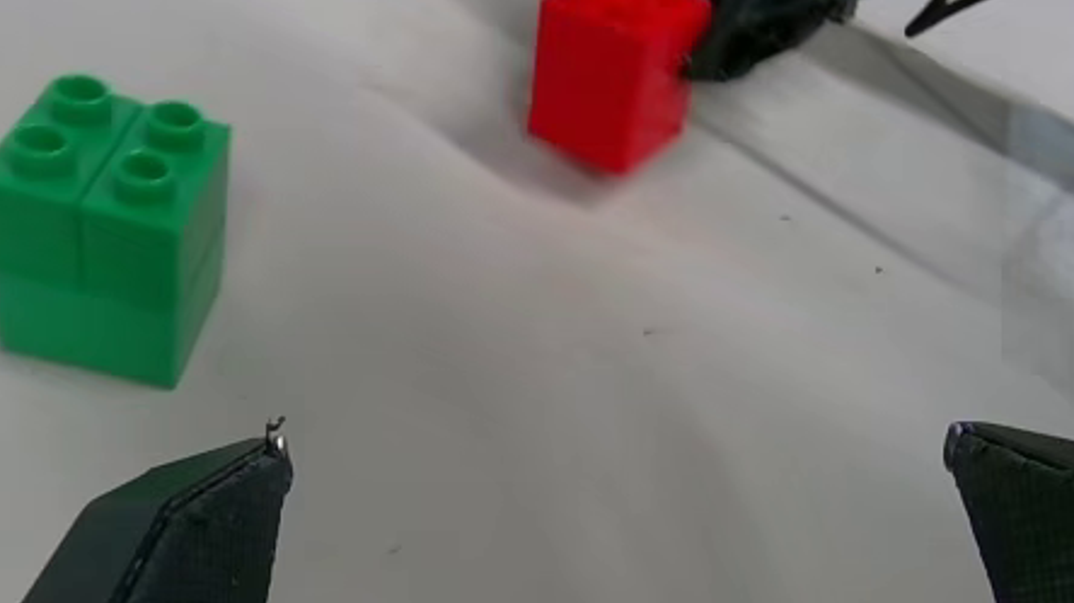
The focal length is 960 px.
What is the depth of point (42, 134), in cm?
15.4
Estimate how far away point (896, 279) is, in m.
0.276
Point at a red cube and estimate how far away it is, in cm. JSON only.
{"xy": [620, 27], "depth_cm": 23.8}
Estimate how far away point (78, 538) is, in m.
0.072
